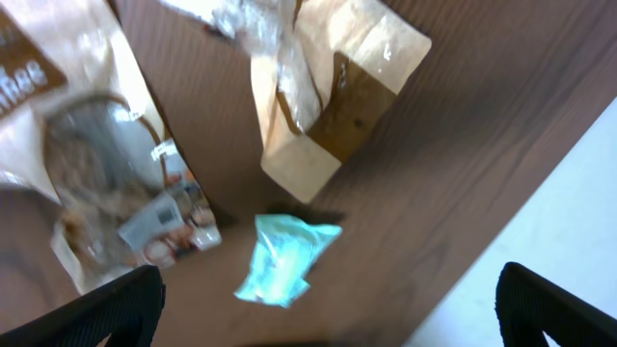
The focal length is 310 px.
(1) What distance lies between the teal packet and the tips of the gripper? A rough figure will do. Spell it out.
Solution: twenty-one centimetres
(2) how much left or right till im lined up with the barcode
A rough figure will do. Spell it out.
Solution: left twelve centimetres
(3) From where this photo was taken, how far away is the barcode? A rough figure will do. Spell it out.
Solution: twenty-seven centimetres
